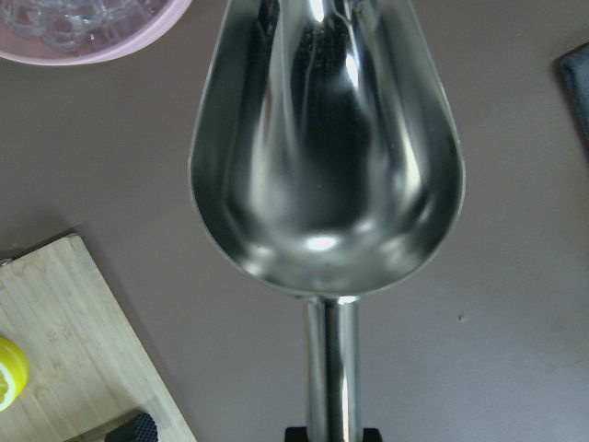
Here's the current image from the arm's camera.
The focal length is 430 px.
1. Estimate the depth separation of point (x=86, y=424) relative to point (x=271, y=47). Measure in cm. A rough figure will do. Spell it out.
twenty-four centimetres
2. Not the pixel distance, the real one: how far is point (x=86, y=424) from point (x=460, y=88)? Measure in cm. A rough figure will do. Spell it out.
forty-three centimetres
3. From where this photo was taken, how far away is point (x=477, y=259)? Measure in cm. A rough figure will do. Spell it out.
thirty-seven centimetres
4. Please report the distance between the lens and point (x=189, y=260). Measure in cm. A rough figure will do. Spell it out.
thirty-seven centimetres
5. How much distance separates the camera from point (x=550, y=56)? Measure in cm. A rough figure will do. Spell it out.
thirty-four centimetres
